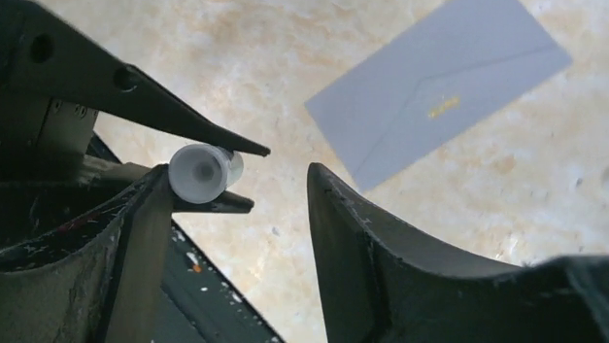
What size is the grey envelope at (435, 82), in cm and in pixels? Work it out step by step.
True span ≈ 22.1 cm
Endpoints: (336, 152), (531, 16)
Span in the image = √((531 - 336)² + (152 - 16)²) = 238 px
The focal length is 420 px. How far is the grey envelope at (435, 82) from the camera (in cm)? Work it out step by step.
Distance from the camera = focal length · true span / span in the image = 420 · 22.1 / 238 = 39.0 cm
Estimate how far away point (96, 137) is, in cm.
54.5
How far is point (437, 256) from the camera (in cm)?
7.0
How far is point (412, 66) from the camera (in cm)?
41.7
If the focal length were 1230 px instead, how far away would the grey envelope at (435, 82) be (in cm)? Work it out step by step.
Distance from the camera = focal length · true span / span in the image = 1230 · 22.1 / 238 = 114.2 cm
